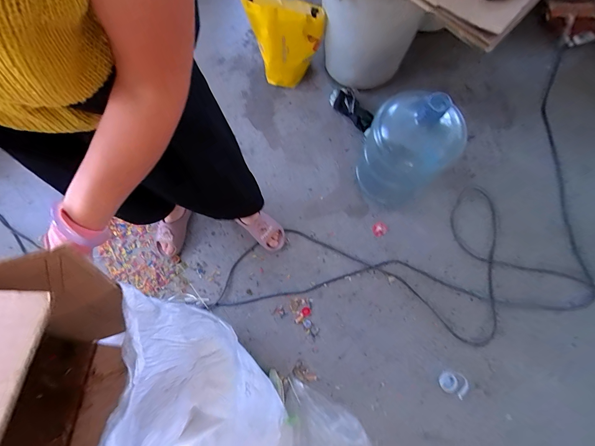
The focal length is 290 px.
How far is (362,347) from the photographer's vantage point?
40.93 inches

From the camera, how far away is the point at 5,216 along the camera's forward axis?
3.934ft

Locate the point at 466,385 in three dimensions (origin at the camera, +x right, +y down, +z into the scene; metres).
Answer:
(0.568, 0.544, 0.986)

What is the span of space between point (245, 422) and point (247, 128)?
3.495ft

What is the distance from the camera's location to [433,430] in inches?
38.14

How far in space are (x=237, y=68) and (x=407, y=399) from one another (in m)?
1.479

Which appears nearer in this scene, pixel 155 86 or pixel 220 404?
pixel 155 86

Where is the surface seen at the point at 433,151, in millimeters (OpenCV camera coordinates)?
(435, -229, 945)

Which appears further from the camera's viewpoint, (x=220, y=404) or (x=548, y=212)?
(x=548, y=212)

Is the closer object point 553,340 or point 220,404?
point 220,404

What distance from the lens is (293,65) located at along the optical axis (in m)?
1.174

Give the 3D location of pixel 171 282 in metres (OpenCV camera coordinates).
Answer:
(-0.477, 0.227, 1.116)

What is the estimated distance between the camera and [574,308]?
1.011 m

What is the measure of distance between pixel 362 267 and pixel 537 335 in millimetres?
630

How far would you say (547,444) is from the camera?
3.151 ft

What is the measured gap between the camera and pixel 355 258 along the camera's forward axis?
1112 mm

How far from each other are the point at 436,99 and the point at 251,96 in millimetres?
815

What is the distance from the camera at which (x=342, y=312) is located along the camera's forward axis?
1.071 meters

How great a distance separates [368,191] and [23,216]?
1386 mm

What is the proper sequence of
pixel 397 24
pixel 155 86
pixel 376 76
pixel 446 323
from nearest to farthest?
pixel 155 86, pixel 397 24, pixel 446 323, pixel 376 76

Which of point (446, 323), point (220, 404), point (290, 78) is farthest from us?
point (290, 78)

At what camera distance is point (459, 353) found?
3.304 ft

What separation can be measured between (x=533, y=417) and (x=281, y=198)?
44.75 inches
